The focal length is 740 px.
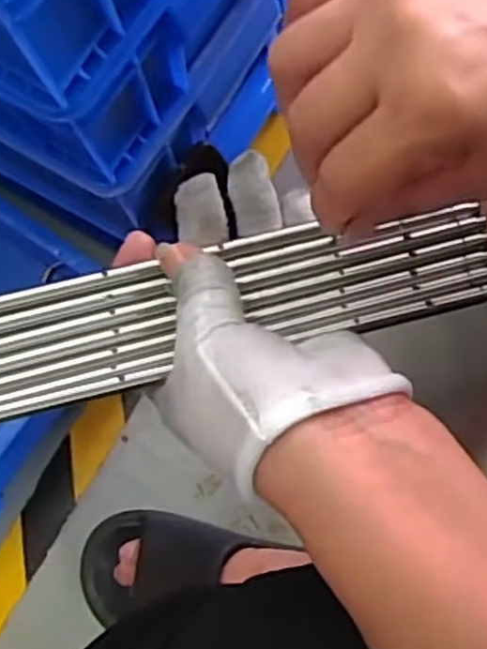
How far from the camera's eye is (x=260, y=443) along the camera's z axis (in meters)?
0.236

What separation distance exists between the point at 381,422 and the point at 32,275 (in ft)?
1.745

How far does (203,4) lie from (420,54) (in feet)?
1.043

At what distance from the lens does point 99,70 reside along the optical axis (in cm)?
42.3

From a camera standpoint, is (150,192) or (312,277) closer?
(312,277)

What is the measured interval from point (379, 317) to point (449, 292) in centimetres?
3.4

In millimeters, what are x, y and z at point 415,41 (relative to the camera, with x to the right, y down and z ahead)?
(54, -88, 226)

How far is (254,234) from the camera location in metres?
0.319

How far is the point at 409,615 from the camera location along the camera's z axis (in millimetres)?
232

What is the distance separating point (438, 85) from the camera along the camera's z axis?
0.224m

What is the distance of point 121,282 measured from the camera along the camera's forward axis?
0.311 metres

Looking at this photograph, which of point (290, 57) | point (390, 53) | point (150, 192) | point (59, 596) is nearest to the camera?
point (390, 53)

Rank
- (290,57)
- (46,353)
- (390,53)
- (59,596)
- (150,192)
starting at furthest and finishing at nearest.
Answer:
1. (59,596)
2. (150,192)
3. (46,353)
4. (290,57)
5. (390,53)

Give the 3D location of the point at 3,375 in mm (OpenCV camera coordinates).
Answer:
(-92, 20, 303)

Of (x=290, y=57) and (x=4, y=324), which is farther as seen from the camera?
(x=4, y=324)

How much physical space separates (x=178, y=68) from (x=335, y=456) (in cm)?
36.7

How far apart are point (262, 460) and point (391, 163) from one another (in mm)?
107

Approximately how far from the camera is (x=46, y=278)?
0.707 m

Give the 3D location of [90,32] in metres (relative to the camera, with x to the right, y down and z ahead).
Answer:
(-0.079, -0.155, 0.409)

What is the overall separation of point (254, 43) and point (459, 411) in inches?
14.05

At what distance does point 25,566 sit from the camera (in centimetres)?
67.2

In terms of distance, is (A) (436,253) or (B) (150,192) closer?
(A) (436,253)

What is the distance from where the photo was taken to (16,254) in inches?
28.55
